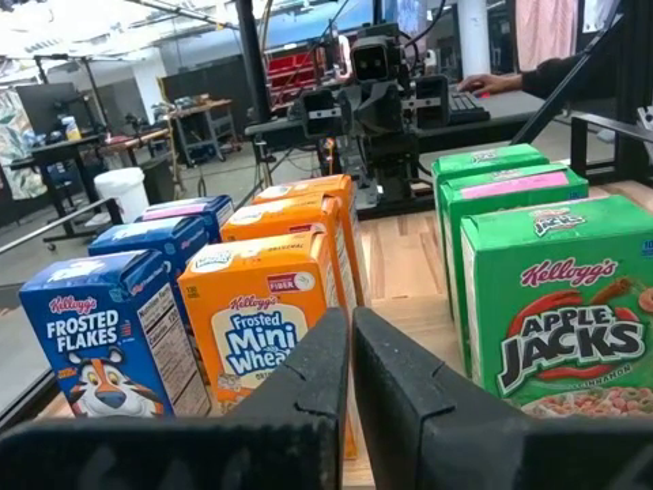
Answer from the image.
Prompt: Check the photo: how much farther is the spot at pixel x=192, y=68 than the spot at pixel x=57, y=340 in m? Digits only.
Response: 4.51

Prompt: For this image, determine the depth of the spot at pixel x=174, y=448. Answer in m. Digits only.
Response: 0.03

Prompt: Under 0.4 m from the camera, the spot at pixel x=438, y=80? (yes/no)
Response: no

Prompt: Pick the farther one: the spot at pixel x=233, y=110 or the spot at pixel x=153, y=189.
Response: spot at pixel x=233, y=110

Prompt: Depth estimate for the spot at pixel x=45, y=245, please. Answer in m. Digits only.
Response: 4.45

